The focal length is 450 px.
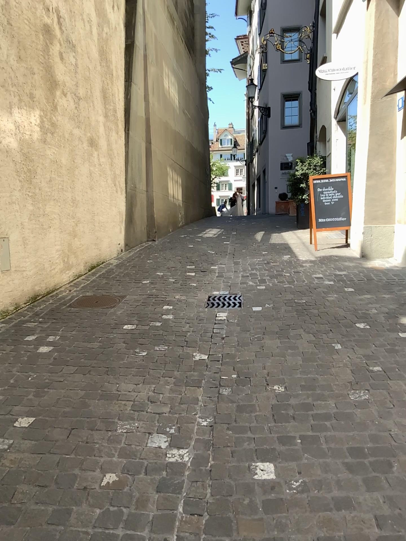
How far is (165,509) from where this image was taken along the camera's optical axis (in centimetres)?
180

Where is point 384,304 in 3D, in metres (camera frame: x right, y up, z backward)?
(1.68, -0.33, -4.19)

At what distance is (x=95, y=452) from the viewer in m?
2.14

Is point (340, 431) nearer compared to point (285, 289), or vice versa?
point (340, 431)

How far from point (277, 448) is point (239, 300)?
8.29ft

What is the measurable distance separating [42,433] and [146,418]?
529mm

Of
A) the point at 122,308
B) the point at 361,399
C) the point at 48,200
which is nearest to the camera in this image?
the point at 361,399

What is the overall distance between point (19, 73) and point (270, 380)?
3749 mm

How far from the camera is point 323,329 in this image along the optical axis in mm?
3656

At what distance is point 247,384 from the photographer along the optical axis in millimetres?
2811

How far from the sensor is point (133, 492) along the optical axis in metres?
1.89

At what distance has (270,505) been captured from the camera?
1.80 meters

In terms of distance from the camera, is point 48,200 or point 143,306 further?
point 48,200

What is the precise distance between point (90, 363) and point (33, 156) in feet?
8.13

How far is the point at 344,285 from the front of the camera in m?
4.91

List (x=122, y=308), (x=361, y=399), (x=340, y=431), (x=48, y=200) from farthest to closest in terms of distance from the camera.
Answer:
(x=48, y=200) > (x=122, y=308) > (x=361, y=399) > (x=340, y=431)

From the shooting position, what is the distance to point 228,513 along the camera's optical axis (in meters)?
1.77

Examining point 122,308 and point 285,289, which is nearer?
point 122,308

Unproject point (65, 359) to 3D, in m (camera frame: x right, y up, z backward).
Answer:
(-0.98, -0.64, -3.19)

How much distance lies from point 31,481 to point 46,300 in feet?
9.65

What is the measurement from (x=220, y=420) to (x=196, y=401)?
0.25 meters

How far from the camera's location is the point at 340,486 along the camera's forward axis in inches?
74.2

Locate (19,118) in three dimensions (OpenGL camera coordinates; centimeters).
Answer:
(-176, 144, -430)
